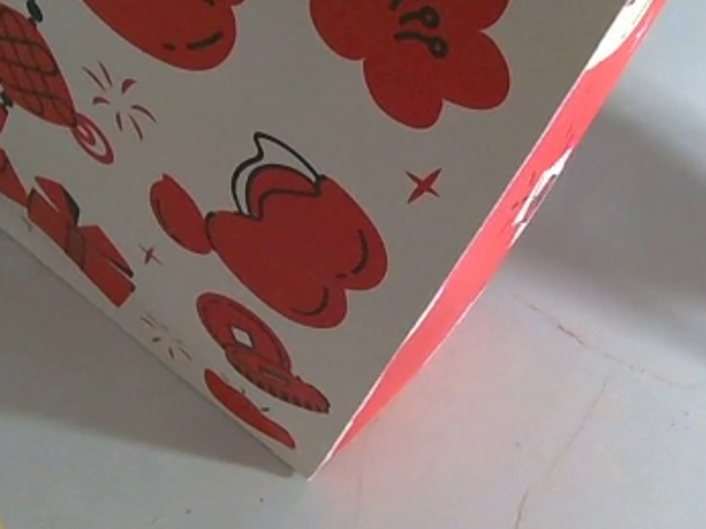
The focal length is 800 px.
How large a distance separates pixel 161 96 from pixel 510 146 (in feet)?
0.299

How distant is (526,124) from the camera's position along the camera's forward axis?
5.15 inches

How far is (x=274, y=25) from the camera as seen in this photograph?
15.0cm

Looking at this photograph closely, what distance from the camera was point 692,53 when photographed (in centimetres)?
47.8

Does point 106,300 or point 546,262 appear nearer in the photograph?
point 106,300

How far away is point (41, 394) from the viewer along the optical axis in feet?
0.944

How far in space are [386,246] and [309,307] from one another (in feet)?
0.135

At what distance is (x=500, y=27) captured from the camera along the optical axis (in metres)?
0.121

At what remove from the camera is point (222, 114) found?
0.179 m

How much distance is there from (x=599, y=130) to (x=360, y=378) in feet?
0.868

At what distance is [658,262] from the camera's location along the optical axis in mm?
385

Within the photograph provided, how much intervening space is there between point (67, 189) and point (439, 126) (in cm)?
15.4

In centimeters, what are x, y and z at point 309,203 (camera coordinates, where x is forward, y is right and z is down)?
(17.9, -1.0, -1.4)

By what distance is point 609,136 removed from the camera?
0.422 metres

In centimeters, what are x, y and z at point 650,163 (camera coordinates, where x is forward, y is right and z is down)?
(41.9, 15.9, -5.4)

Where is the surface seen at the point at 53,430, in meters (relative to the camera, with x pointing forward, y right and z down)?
(0.282, -0.104, 0.058)

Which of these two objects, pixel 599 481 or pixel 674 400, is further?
pixel 674 400

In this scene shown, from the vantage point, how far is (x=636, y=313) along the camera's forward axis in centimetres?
36.6

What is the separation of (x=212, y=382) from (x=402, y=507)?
83 mm

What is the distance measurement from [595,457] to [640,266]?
103mm

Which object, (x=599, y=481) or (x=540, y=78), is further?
(x=599, y=481)

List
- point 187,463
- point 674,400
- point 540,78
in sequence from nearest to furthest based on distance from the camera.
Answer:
1. point 540,78
2. point 187,463
3. point 674,400

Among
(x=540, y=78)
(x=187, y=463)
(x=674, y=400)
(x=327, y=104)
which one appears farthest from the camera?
(x=674, y=400)
